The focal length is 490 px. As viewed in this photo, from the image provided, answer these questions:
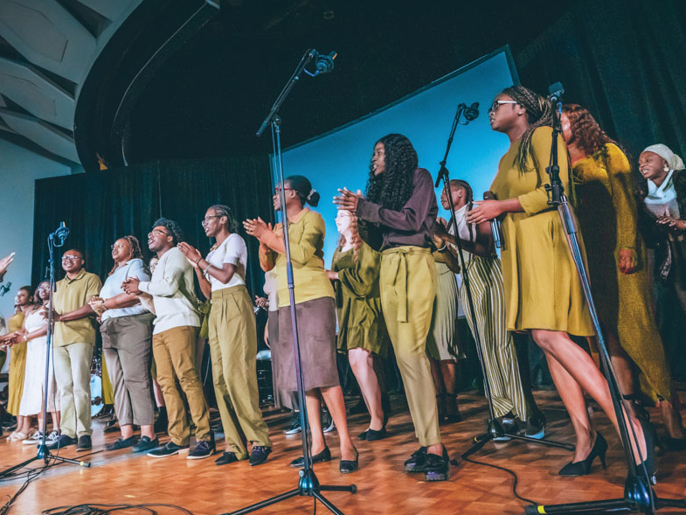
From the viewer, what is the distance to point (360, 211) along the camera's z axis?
7.91ft

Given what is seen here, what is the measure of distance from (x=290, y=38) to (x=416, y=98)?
1867 mm

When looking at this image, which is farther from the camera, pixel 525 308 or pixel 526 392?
pixel 526 392

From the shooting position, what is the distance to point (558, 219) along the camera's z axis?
2.10 m

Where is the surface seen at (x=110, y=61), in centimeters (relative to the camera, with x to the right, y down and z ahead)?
(-281, -236, 557)

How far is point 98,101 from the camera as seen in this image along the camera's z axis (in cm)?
624

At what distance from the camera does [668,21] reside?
4463 mm

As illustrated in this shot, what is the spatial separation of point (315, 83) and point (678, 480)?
18.7ft

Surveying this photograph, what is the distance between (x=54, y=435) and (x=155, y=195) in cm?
471

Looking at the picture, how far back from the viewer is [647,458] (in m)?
1.86

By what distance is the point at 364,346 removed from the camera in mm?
3232

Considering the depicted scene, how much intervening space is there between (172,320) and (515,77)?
449 centimetres

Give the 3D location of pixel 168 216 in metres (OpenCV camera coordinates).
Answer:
(-3.03, -0.71, 8.06)

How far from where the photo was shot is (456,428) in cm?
367

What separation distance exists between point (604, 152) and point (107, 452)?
3.96m

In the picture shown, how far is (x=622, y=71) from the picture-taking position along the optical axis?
4749 mm

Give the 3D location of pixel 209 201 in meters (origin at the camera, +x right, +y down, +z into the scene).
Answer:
(-2.35, -0.97, 8.23)

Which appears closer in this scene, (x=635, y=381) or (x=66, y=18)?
(x=635, y=381)

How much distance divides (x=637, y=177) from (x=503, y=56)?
2310 mm

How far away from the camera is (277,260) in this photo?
305 centimetres

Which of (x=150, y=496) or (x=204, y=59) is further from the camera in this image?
(x=204, y=59)

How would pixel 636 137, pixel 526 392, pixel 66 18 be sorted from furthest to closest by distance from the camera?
1. pixel 66 18
2. pixel 636 137
3. pixel 526 392

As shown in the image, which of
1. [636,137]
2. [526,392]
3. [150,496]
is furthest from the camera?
[636,137]
